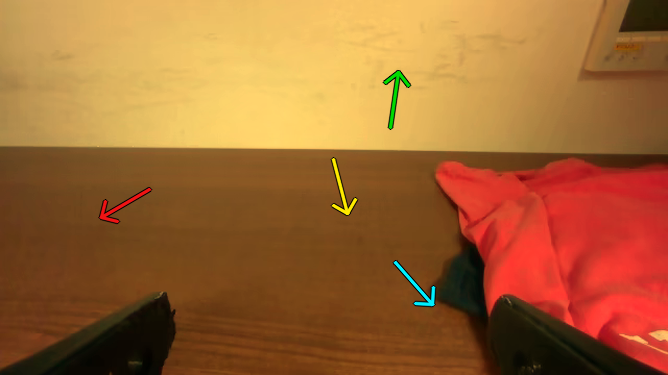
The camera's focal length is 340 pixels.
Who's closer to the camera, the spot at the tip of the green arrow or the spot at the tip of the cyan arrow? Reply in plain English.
That would be the spot at the tip of the cyan arrow.

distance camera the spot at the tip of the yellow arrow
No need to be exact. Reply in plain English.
The spot at the tip of the yellow arrow sits about 0.45 m away.

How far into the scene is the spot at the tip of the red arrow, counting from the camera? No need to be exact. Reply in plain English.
Roughly 0.46 m from the viewpoint.

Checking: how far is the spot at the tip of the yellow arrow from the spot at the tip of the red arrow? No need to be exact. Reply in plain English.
Around 0.33 m, point to point.

